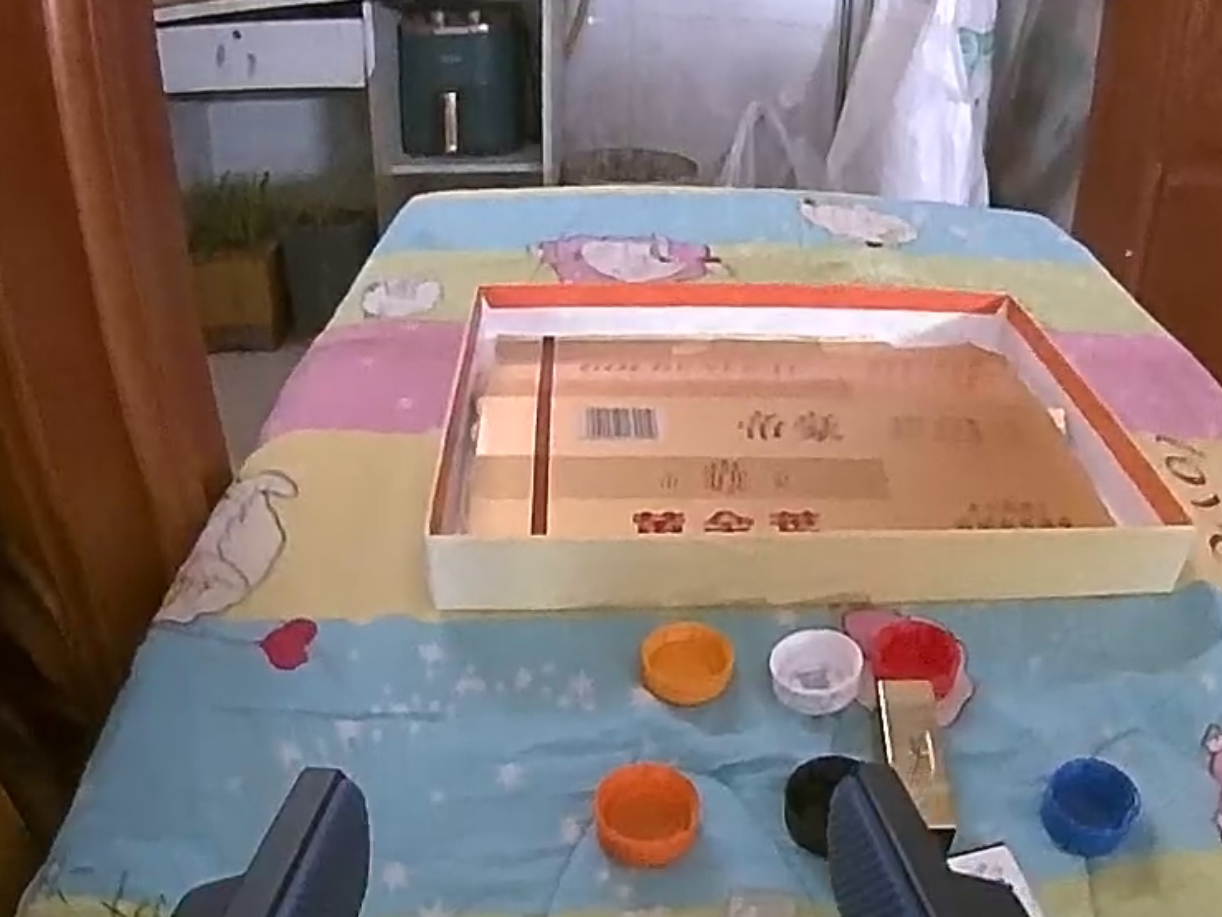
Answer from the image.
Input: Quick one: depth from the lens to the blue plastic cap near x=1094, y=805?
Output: 28.3 cm
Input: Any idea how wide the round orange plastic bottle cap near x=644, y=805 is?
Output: 3.0 cm
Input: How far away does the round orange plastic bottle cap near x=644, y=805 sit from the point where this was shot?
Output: 28.6 cm
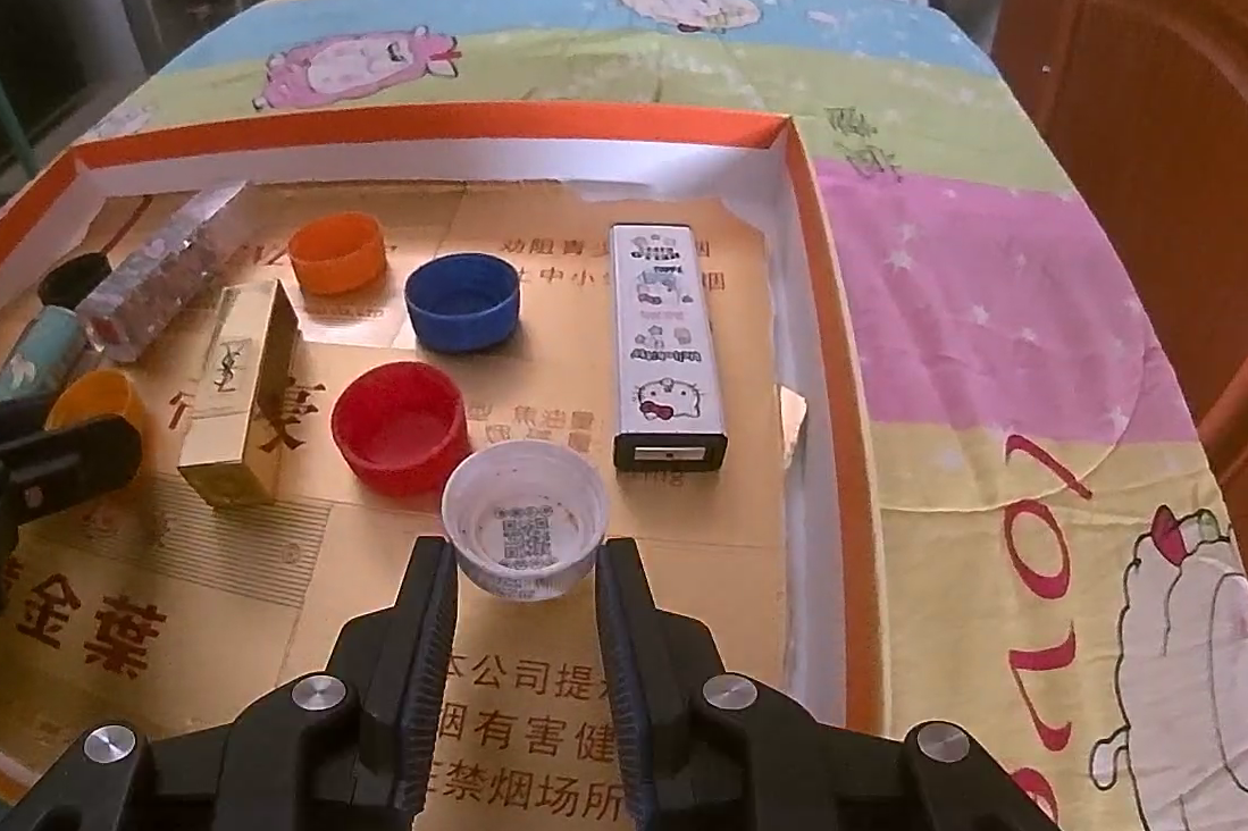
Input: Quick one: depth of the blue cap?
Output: 19.1 cm
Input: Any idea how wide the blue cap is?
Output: 2.9 cm
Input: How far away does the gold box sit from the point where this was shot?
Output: 14.5 cm
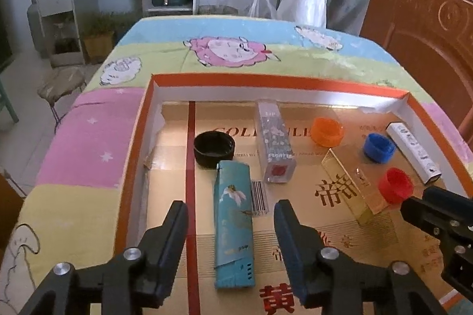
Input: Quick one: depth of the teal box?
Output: 14.9 cm
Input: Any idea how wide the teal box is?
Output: 2.1 cm
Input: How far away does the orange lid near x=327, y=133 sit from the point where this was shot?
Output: 20.2 cm
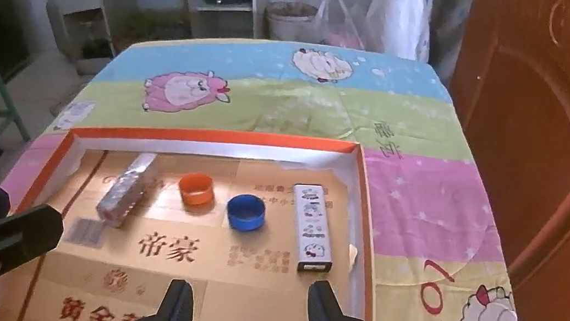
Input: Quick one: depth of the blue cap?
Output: 27.4 cm
